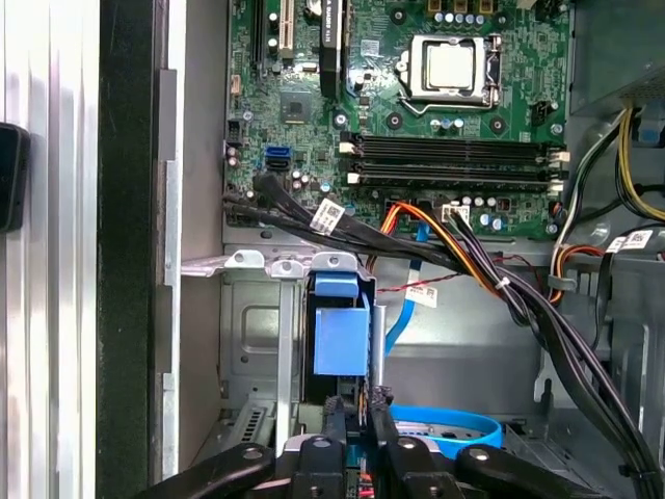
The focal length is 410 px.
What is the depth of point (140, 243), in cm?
13.9
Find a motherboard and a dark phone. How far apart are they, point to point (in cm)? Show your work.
Motherboard: at (375, 103), depth ≈ 29.3 cm
Dark phone: at (19, 150), depth ≈ 29.8 cm
Offset across the image ≈ 26.2 cm
Depth offset = 29.8 − 29.3 = 0.5 cm
Total distance = √(offset across the image² + depth offset²) = √(26.2² + 0.5²) = 26.2 cm
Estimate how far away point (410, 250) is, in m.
0.241
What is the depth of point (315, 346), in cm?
16.3
